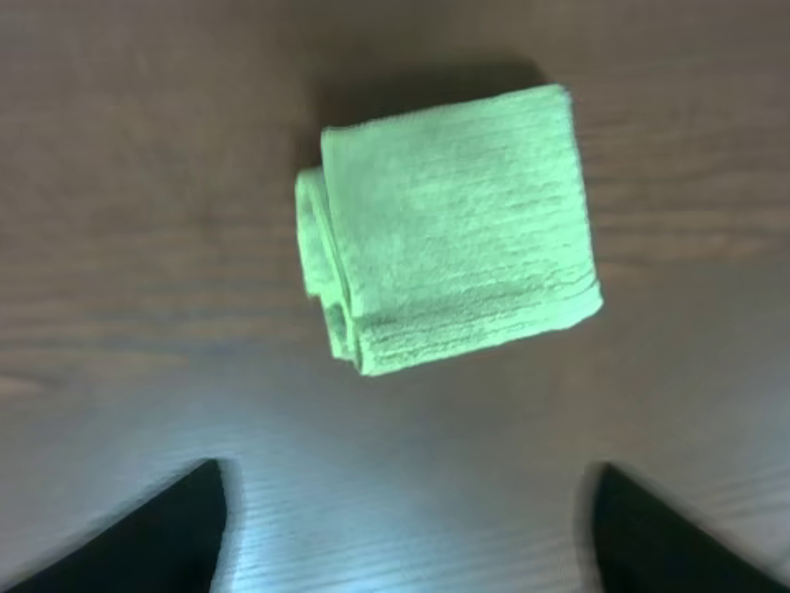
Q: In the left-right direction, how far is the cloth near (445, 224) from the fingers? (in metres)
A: About 0.020 metres to the right, I think.
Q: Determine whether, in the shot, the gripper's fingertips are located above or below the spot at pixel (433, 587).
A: In the shot, the gripper's fingertips are above the spot at pixel (433, 587).
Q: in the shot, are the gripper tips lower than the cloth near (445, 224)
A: Yes.
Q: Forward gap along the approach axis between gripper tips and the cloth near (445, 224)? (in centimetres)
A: About 18.4 centimetres.
